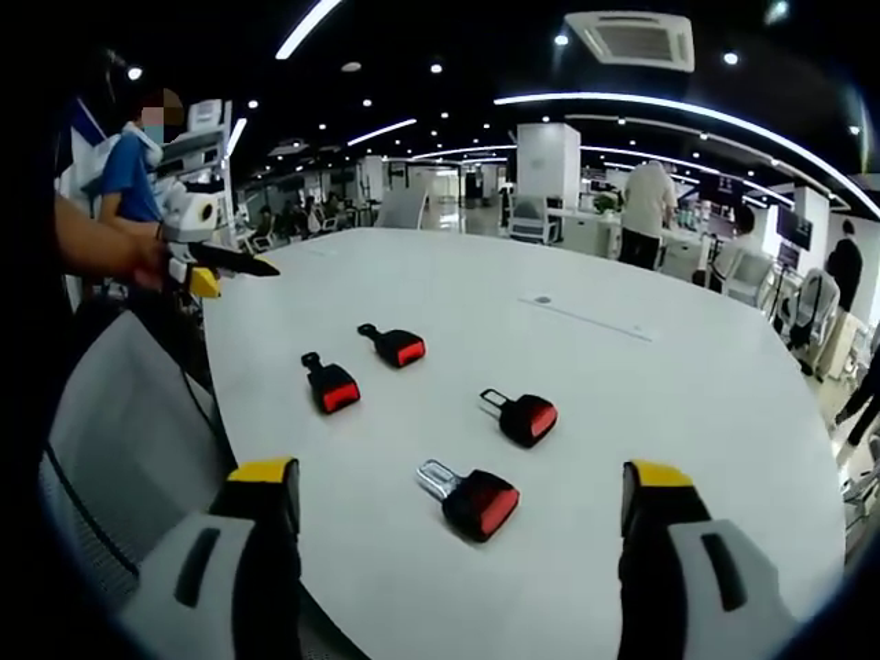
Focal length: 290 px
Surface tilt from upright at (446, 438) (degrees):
90°
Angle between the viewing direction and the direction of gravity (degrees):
62°
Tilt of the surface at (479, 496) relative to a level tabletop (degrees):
6°
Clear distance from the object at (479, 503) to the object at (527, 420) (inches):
2.5 inches
